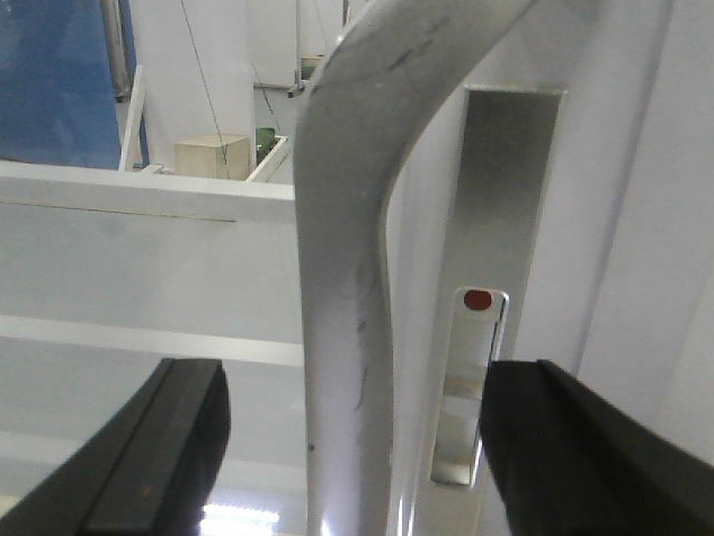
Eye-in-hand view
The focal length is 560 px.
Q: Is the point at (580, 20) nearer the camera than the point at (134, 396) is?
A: no
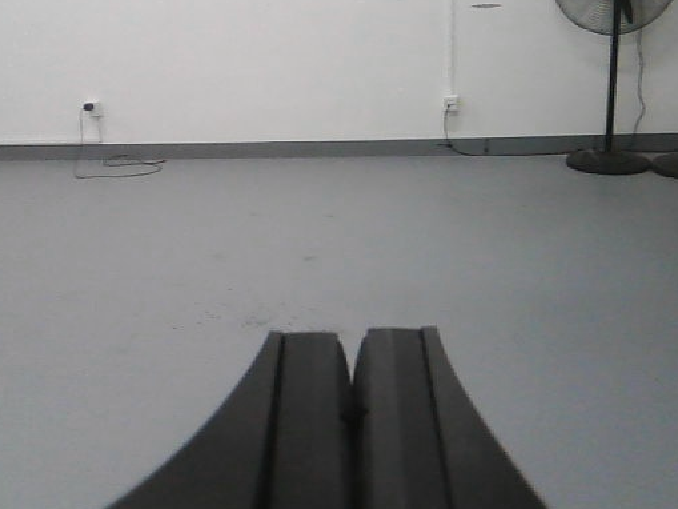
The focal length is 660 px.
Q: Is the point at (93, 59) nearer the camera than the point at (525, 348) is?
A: no
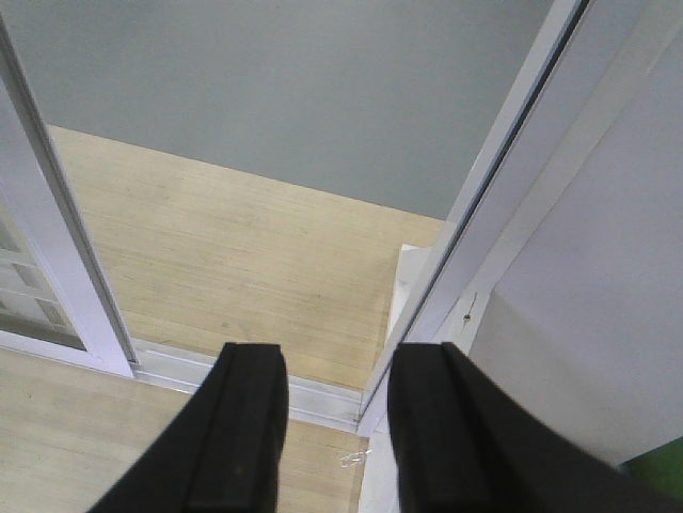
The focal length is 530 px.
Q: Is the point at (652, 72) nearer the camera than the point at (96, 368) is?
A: yes
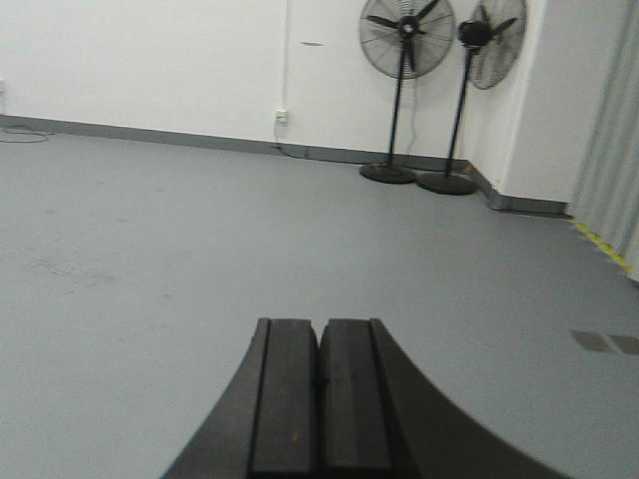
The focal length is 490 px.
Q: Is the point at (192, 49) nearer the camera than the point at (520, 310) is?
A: no
